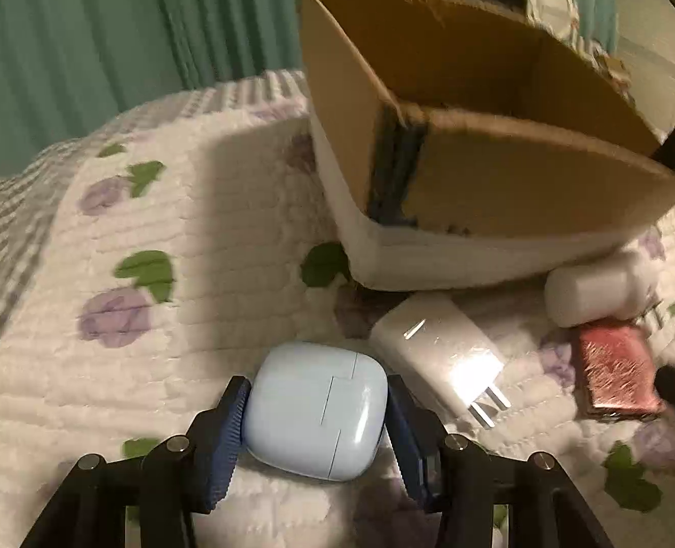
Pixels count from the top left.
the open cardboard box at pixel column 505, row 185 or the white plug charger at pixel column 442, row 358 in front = The open cardboard box
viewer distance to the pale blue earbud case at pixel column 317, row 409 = 94 mm
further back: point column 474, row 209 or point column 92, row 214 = Point column 92, row 214
